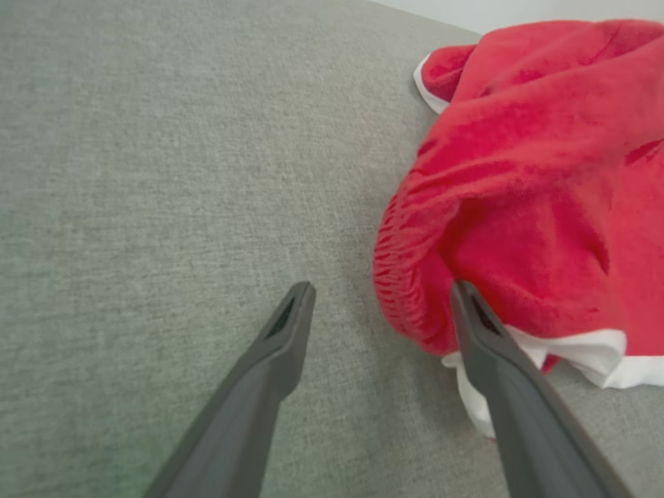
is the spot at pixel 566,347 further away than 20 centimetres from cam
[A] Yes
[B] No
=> [B]
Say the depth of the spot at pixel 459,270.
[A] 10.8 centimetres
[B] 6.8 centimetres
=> [A]
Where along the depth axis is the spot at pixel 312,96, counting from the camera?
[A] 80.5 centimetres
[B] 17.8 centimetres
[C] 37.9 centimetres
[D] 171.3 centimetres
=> [B]
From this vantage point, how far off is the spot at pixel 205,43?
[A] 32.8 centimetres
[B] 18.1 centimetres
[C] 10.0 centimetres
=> [B]
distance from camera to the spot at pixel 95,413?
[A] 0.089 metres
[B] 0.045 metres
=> [A]
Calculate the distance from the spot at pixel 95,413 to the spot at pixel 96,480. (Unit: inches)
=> 0.6 inches
